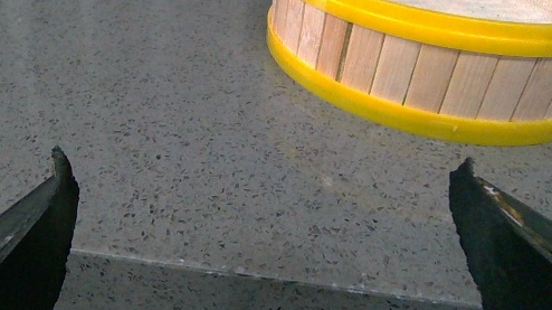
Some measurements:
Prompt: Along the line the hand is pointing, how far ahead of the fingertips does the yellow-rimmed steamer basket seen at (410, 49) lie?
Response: 12.2 cm

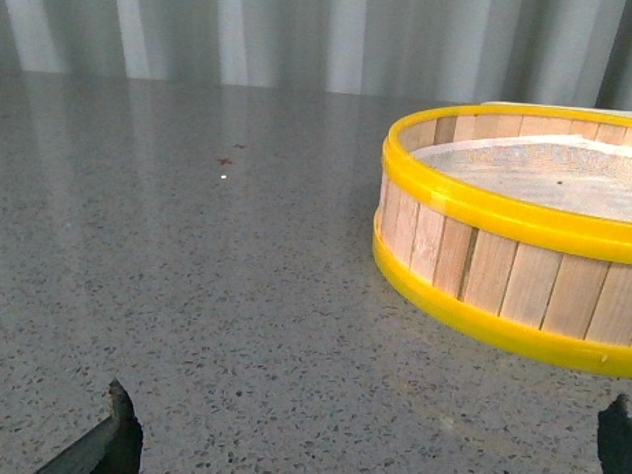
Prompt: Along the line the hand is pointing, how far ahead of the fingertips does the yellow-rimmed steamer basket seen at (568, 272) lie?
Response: 11.8 cm

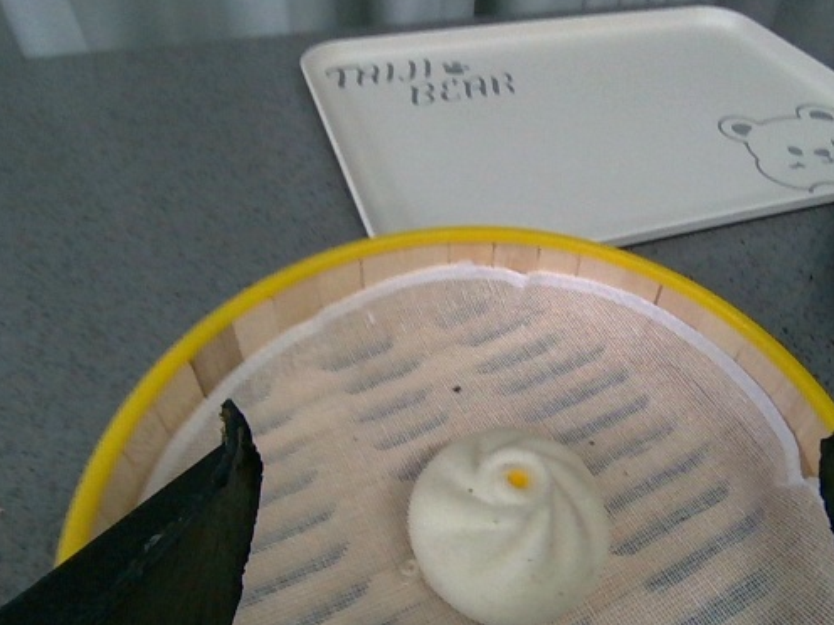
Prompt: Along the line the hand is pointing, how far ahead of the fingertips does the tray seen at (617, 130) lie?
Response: 37.4 cm

